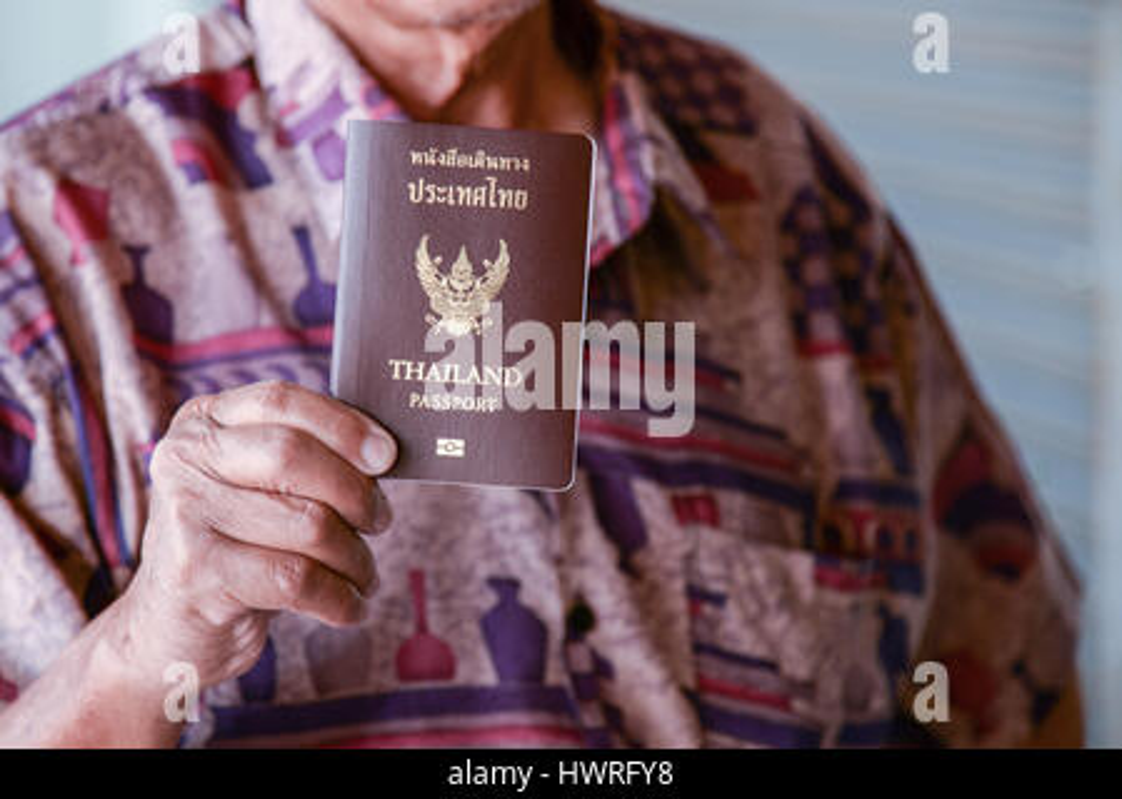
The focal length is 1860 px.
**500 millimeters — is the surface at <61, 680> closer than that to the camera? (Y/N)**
N

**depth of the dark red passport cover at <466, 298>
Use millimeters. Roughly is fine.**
645 millimeters

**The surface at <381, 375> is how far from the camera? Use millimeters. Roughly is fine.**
638 millimeters

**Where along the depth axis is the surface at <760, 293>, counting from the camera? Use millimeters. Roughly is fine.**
838 millimeters

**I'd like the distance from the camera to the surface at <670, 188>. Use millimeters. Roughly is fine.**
815 millimeters

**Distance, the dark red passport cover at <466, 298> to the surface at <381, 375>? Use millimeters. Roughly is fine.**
40 millimeters

